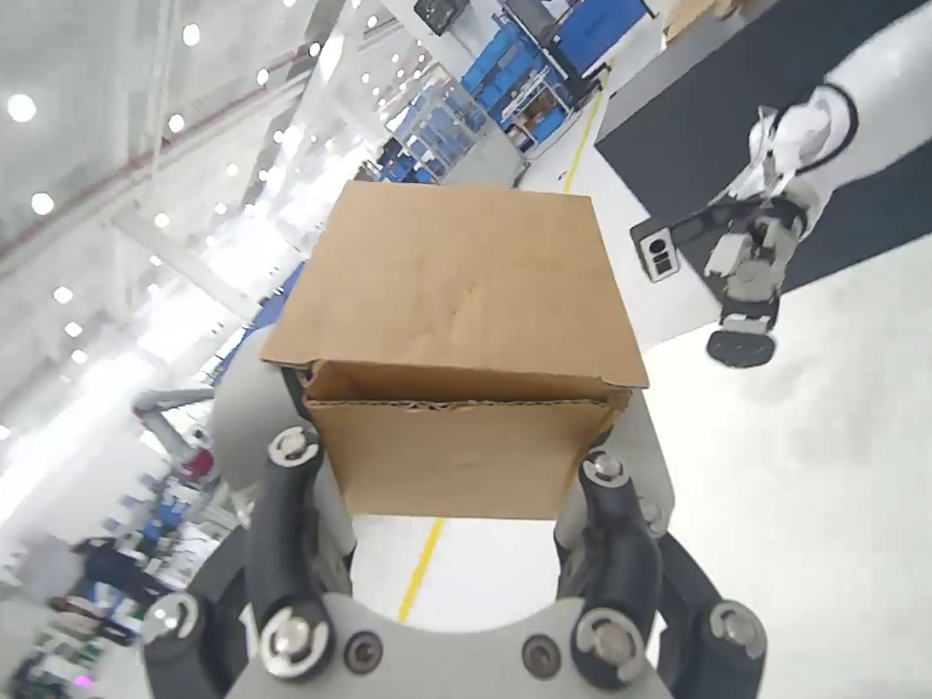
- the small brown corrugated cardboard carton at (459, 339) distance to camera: 9.4cm
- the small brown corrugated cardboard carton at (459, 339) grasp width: 8.4cm
